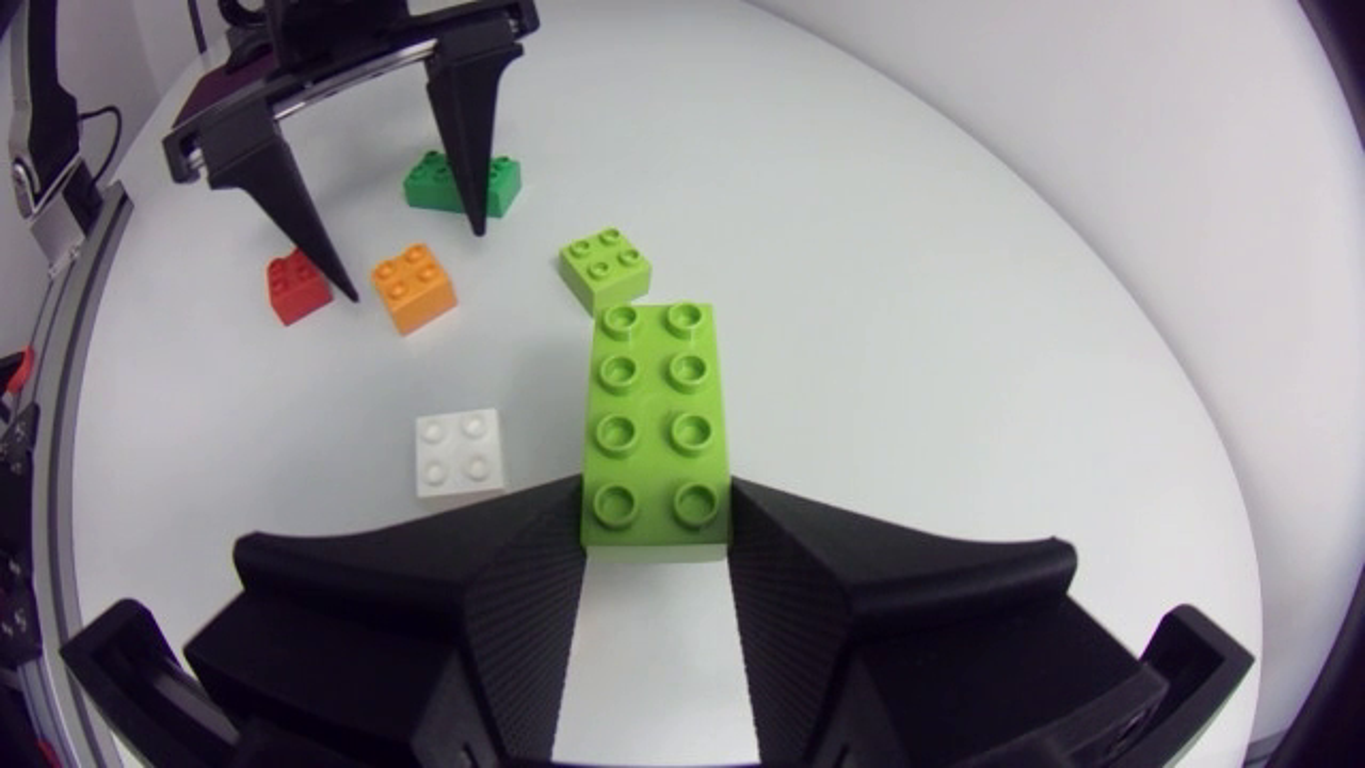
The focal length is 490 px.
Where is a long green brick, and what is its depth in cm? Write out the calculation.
Pixel: (655, 461)
Edges: (587, 424), (724, 424)
Size in the image = 724 - 587 = 137 px
Real size ≈ 3.0 cm
Distance from the camera = focal length · real size / size in the image = 490 · 3.0 / 137 = 10.7 cm
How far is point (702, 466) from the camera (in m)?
0.104
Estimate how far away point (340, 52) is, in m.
0.115
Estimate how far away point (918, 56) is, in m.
0.459
